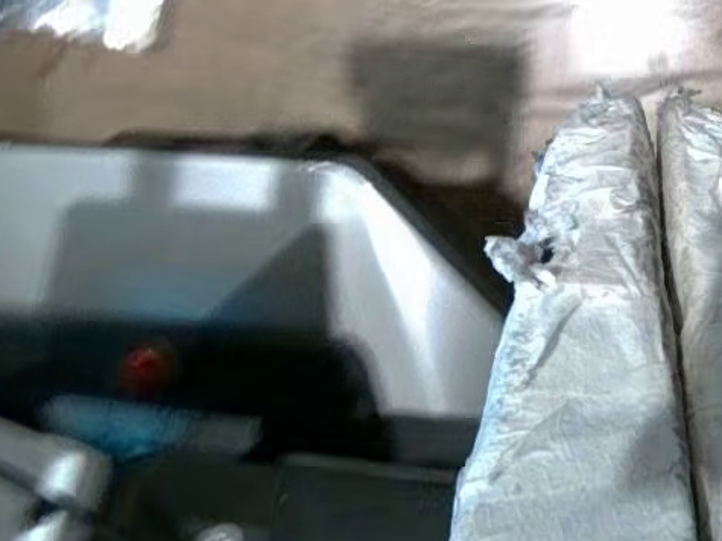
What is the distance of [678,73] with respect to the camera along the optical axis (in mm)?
695

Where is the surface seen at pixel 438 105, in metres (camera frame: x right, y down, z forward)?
(0.062, -0.129, 0.766)

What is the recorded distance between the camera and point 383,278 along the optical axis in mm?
523

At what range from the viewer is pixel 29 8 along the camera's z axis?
2.774ft

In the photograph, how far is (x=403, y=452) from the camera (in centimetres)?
53.2

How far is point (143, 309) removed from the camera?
58.0 cm

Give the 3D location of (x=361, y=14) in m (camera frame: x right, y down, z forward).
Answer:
(0.002, -0.203, 0.781)

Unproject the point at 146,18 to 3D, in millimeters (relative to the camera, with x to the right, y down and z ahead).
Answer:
(-169, -206, 836)

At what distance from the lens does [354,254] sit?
0.53 m

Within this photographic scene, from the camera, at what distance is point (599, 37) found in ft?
2.33

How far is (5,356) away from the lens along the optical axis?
620 millimetres

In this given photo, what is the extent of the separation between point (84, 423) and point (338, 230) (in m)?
0.19

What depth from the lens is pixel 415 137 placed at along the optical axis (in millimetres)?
777

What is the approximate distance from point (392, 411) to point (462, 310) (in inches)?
2.64
